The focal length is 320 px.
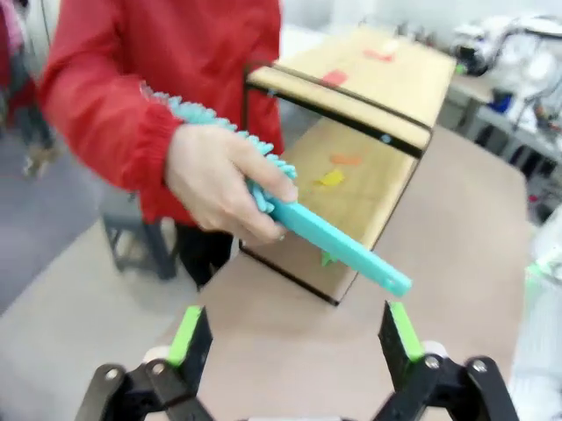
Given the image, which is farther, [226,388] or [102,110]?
[226,388]

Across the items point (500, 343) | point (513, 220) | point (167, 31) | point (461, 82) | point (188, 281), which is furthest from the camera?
point (461, 82)

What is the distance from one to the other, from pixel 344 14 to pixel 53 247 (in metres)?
2.255

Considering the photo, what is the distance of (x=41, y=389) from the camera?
100.7cm

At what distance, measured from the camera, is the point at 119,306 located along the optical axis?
1366 mm

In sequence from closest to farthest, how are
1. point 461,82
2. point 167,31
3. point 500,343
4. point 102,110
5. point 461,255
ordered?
point 102,110, point 167,31, point 500,343, point 461,255, point 461,82

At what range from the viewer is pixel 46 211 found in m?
1.502

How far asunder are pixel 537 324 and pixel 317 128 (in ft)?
2.788

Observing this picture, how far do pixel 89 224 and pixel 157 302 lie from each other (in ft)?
1.924

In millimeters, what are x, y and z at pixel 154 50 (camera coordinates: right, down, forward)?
(-197, -252, 411)

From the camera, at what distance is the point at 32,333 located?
117.2 centimetres

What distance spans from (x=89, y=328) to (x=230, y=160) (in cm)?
146.9

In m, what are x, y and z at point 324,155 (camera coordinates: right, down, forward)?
(0.067, -0.104, 0.537)

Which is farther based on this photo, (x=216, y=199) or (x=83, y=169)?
(x=83, y=169)

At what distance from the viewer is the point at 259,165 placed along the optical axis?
257mm

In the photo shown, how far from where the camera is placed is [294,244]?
611mm

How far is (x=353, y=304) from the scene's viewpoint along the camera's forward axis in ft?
1.770

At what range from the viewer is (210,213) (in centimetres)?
27.4

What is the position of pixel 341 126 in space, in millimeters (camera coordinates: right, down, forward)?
(110, -176, 604)

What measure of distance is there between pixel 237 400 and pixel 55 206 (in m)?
1.728

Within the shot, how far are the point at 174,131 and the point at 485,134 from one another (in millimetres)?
2758

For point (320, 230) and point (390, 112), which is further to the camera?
point (390, 112)

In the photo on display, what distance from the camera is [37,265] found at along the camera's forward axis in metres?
1.295
